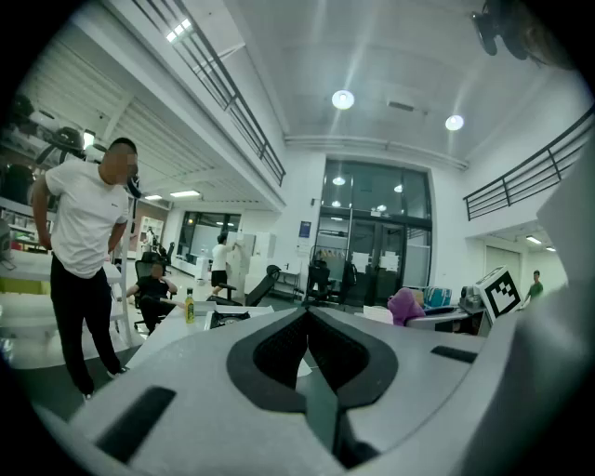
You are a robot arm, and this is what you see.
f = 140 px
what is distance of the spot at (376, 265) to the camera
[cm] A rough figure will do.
About 362cm

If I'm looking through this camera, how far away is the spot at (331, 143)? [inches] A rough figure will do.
About 152in

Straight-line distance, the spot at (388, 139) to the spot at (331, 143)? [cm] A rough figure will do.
About 174cm

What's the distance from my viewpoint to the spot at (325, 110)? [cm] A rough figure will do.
About 282cm

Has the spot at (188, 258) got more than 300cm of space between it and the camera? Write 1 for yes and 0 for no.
1

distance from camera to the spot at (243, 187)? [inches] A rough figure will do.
About 127in

